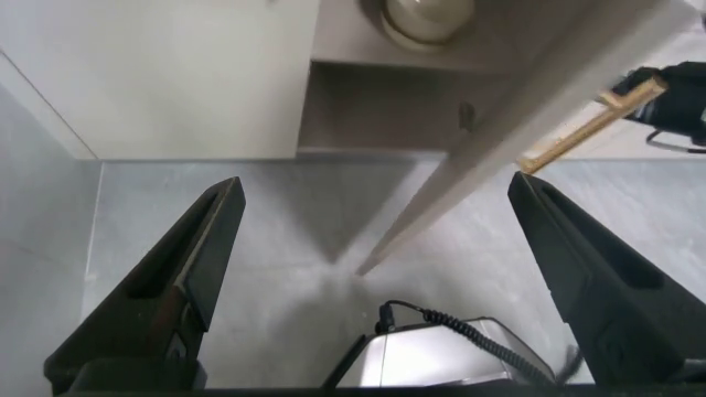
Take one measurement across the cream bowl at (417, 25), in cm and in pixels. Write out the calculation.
Real span ≈ 13.2 cm
Endpoints: (383, 25), (464, 25)
Span in pixels = 464 - 383 = 81 px
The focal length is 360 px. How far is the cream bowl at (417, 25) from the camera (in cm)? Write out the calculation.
Depth = focal length × real span / span in pixels = 360 × 13.2 / 81 = 58.7 cm
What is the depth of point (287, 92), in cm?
59.9
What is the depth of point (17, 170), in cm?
52.9
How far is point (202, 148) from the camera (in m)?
0.720
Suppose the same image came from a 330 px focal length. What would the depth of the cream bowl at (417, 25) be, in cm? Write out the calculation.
Depth = focal length × real span / span in pixels = 330 × 13.2 / 81 = 53.8 cm
